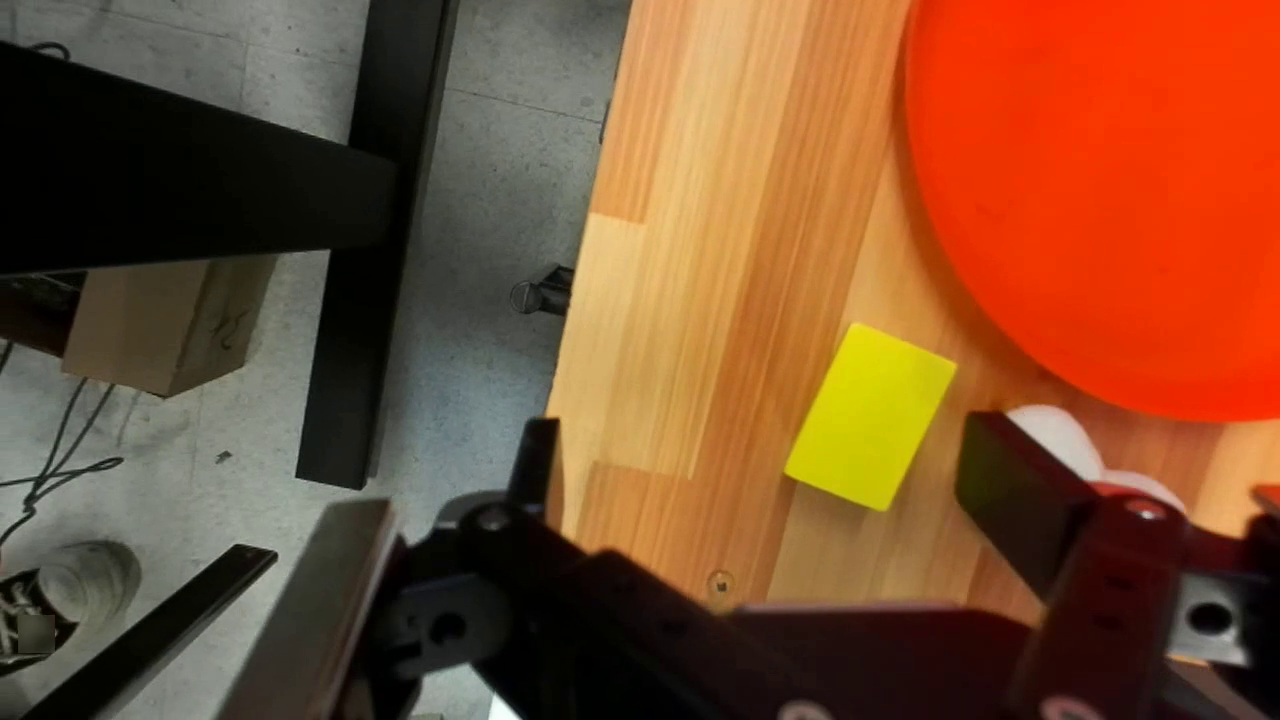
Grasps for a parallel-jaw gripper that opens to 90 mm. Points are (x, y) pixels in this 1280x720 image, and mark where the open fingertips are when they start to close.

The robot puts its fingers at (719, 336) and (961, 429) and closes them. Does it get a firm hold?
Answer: Yes

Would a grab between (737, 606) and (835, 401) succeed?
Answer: No

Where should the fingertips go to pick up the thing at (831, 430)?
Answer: [[766, 296], [913, 479]]

